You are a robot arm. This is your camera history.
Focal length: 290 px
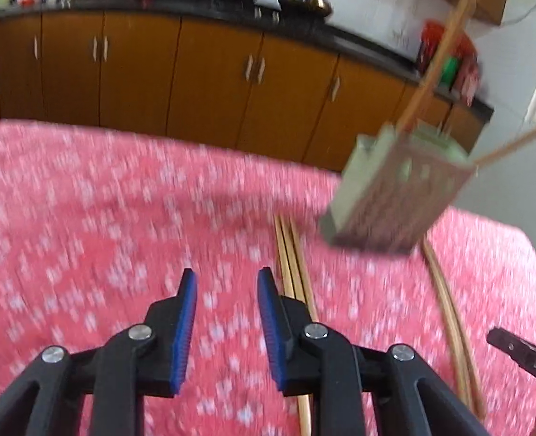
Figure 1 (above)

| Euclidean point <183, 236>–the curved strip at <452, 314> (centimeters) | 32.2 |
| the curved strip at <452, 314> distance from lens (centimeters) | 28.8 |
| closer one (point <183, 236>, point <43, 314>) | point <43, 314> |
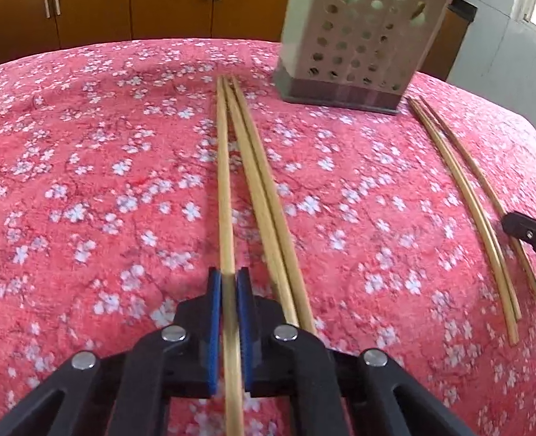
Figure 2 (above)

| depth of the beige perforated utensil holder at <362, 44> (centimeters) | 19.9 |
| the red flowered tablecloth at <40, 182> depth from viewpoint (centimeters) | 13.6 |
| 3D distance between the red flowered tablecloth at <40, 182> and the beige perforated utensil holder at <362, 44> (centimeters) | 25.6 |
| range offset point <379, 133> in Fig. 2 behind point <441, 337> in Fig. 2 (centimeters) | 10.1 |
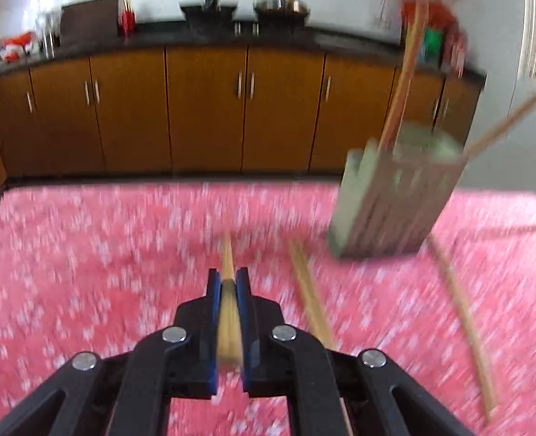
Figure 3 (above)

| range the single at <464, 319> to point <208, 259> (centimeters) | 30.5 |
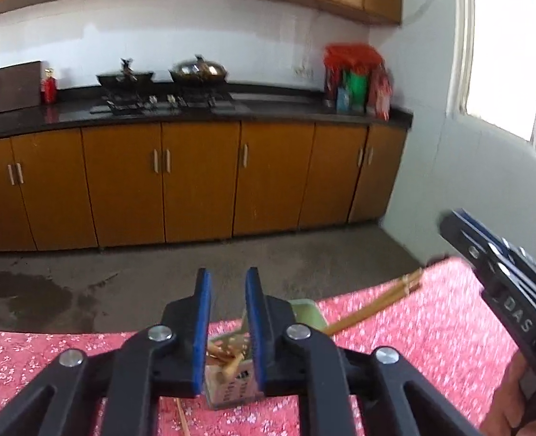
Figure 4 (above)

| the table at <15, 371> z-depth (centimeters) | 25.9 |
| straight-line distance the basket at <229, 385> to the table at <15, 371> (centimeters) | 32.3 |
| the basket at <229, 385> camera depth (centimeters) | 28.7 |
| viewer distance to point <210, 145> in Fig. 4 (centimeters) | 134.4 |
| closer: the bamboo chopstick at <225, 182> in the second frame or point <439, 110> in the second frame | bamboo chopstick at <225, 182> in the second frame |
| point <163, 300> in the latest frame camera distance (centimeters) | 125.1 |
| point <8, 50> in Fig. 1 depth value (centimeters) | 90.1 |
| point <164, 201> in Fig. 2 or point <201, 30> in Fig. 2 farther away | point <201, 30> in Fig. 2 |
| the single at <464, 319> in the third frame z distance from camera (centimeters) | 26.7 |
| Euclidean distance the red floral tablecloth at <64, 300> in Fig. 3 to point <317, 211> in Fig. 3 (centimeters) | 32.7 |
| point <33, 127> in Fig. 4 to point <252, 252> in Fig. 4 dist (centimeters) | 134.2 |
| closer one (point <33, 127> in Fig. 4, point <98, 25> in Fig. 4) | point <33, 127> in Fig. 4 |
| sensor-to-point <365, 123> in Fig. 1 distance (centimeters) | 147.6 |
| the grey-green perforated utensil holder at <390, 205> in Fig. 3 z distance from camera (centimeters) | 28.1 |
